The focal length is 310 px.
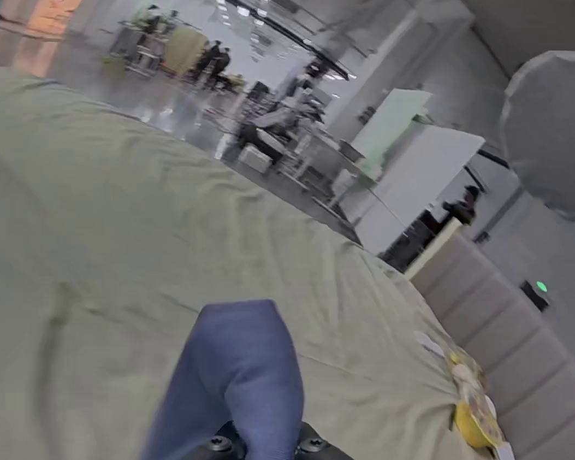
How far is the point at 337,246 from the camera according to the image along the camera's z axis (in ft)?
3.578

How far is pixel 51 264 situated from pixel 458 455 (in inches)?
31.89

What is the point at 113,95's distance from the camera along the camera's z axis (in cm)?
304.3

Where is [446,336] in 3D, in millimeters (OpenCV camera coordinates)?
(619, 382, 1049)

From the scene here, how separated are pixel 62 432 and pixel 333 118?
246.62 inches

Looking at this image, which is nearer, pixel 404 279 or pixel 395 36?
pixel 404 279

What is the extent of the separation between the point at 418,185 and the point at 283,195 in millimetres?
1475

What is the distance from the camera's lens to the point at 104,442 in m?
0.180

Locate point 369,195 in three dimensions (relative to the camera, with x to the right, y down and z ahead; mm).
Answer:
(1084, -481, 4071)

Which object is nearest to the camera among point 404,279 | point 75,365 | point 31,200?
point 75,365

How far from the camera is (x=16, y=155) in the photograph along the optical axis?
397 mm

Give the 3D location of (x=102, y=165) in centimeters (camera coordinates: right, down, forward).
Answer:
(-36.4, -14.3, 55.1)

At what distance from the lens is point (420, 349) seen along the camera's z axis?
80.5cm

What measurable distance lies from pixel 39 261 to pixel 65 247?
0.047m

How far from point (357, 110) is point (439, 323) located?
17.893 feet

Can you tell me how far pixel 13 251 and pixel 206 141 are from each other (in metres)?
3.492

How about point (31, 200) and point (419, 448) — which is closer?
point (31, 200)

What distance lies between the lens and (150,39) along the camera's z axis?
15.795 feet

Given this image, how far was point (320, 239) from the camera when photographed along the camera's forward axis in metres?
1.027

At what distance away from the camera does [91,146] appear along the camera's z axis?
23.18 inches

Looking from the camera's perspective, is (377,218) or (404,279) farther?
(377,218)

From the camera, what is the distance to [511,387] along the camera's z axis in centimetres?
77.4

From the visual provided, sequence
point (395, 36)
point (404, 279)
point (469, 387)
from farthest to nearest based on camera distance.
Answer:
point (395, 36), point (404, 279), point (469, 387)
